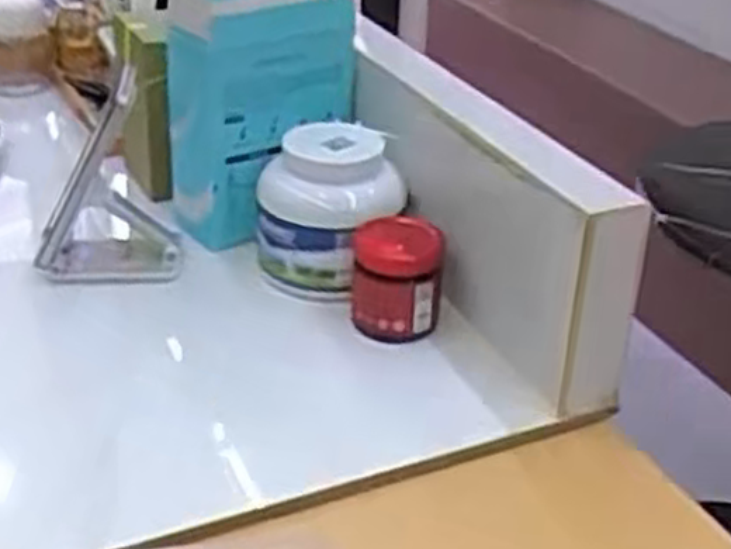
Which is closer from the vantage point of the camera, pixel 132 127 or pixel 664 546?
pixel 664 546

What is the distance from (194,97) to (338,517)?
1.248 ft

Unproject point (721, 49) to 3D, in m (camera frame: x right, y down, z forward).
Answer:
(0.914, -0.574, 2.694)

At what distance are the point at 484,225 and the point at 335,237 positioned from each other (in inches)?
4.96

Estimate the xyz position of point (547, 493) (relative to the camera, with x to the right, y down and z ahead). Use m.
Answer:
(0.112, 0.134, 0.667)

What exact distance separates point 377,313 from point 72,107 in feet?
1.69

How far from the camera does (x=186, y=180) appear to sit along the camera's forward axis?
37.03 inches

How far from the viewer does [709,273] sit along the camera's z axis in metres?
1.24

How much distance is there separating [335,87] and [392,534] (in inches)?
15.60

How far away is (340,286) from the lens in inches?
33.84

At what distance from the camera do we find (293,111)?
902 millimetres

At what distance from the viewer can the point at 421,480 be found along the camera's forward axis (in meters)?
0.70

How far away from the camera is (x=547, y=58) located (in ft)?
8.13

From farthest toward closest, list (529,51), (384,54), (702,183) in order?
(529,51) → (702,183) → (384,54)

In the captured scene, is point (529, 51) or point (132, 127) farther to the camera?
point (529, 51)

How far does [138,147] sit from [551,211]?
0.42 meters

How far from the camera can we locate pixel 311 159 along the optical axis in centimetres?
83.7

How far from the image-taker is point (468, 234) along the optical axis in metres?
0.89

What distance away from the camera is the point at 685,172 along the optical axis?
137.4cm

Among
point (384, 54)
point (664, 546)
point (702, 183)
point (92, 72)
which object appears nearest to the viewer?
point (664, 546)

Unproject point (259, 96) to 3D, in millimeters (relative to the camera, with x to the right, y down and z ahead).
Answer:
(-84, -141, 846)

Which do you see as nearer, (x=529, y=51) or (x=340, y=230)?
(x=340, y=230)

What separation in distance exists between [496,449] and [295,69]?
0.35 meters
